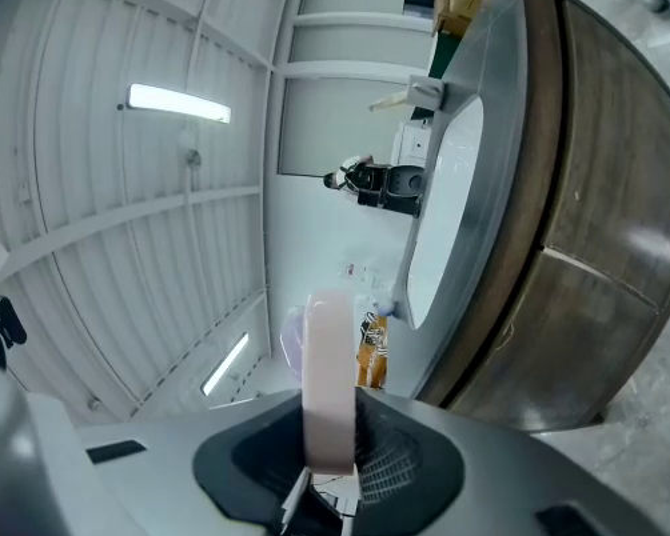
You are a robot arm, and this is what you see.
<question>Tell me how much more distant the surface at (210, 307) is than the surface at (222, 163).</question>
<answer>1.6 ft</answer>
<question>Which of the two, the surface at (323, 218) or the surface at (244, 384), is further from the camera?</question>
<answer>the surface at (244, 384)</answer>
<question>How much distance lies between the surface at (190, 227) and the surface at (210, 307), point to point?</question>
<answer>4.2 ft</answer>
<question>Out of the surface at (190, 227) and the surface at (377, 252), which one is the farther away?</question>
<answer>the surface at (377, 252)</answer>
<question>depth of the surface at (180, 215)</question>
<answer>6.2 ft</answer>
